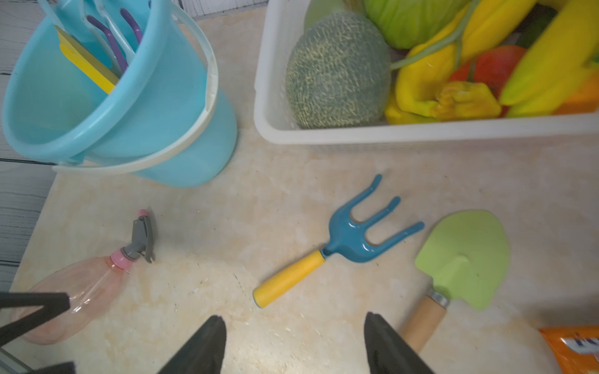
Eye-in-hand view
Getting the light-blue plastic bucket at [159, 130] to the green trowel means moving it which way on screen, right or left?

right

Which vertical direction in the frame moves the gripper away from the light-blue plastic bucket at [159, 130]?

down

